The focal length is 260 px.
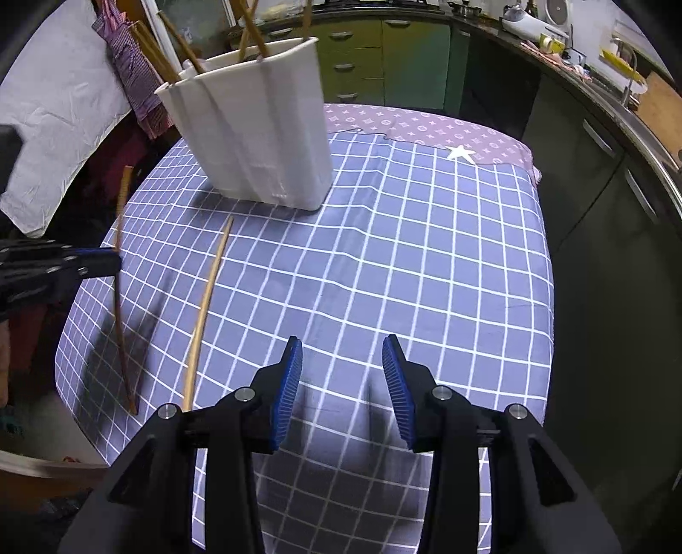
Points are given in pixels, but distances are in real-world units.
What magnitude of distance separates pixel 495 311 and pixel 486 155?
0.214 m

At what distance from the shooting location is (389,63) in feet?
3.701

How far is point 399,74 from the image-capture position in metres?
1.193

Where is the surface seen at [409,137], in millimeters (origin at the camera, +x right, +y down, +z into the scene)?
(91, -185, 294)

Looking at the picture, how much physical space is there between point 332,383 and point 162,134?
4.948 ft

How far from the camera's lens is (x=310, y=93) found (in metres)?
0.156

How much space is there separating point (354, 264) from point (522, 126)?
3.006ft

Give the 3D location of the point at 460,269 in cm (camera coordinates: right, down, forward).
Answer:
(10.4, -1.1, 20.8)

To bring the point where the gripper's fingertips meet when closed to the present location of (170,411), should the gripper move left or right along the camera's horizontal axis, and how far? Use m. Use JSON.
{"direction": "left", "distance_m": 0.053}

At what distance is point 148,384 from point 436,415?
0.252m

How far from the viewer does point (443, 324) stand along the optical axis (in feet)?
0.622

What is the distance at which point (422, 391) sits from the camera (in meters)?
0.082

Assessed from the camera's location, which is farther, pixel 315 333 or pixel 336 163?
pixel 336 163

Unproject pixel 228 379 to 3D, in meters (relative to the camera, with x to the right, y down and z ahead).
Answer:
(-0.088, 0.079, 0.189)

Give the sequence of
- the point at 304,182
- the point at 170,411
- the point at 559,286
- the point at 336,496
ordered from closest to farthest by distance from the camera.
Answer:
1. the point at 170,411
2. the point at 336,496
3. the point at 304,182
4. the point at 559,286

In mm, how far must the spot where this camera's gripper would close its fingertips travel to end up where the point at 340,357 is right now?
62

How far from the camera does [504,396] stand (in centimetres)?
15.7

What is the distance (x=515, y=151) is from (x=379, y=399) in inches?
14.11

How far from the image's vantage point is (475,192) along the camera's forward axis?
0.244 meters

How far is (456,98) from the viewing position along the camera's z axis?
1.132 m

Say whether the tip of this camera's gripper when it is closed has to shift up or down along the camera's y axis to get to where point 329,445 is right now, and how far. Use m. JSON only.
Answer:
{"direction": "down", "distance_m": 0.080}

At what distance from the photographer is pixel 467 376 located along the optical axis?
0.556 feet

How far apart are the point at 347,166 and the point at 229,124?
0.145m

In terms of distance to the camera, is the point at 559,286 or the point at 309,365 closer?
the point at 309,365

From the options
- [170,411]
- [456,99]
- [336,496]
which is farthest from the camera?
[456,99]

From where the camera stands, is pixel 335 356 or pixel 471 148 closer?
pixel 335 356

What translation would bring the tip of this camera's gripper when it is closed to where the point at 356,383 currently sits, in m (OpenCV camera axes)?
(0.012, 0.037, 0.050)
